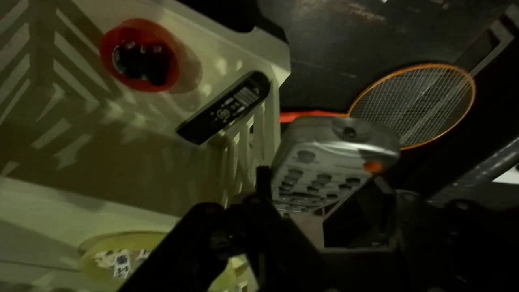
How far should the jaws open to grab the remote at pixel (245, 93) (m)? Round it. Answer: 0.06 m
